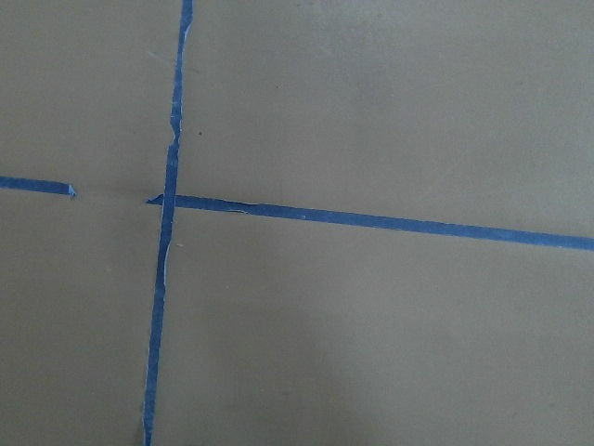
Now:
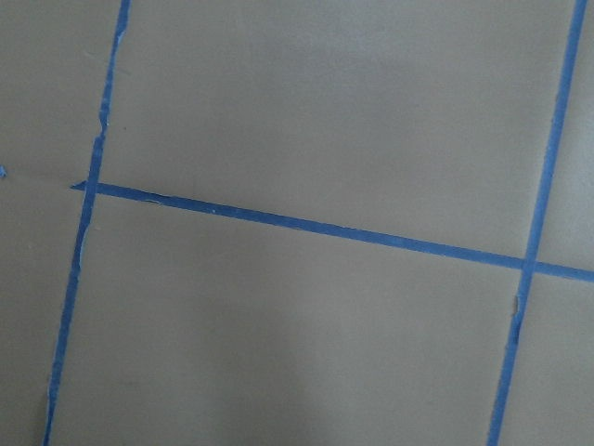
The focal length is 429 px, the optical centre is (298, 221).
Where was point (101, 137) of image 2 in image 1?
[175, 144]
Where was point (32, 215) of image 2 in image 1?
[107, 235]
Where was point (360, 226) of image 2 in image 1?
[466, 221]
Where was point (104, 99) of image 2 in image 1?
[174, 103]
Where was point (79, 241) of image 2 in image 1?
[161, 259]
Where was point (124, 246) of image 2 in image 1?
[210, 262]
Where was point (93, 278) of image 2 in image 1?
[179, 298]
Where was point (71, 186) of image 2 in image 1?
[147, 200]
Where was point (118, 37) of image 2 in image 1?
[184, 32]
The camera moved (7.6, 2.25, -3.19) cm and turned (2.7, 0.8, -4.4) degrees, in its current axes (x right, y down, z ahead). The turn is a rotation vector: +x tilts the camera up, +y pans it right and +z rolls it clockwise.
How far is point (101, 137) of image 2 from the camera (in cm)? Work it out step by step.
In image 1: (175, 144)
Lens distortion: small
Without the rotation = (175, 144) rotated by (-2.7, -0.8, 4.4) degrees = (175, 155)
Disparity in x = 175 - 101 = 74 px
Pixels from centre = 175 - 298 = -123 px
Depth = (focal length · move right - pixels from centre · move ahead) / disparity = (429 · 7.6 - (-123) · (-3.19)) / 74 = (3260.4 - 392.37) / 74 = 2868.03 / 74 = 38.8 cm
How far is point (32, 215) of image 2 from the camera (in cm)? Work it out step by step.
In image 1: (107, 235)
Lens distortion: small
Without the rotation = (107, 235) rotated by (-2.7, -0.8, 4.4) degrees = (98, 240)
Disparity in x = 98 - 32 = 66 px
Pixels from centre = 98 - 298 = -200 px
Depth = (focal length · move right - pixels from centre · move ahead) / disparity = (429 · 7.6 - (-200) · (-3.19)) / 66 = (3260.4 - 638) / 66 = 2622.4 / 66 = 39.7 cm
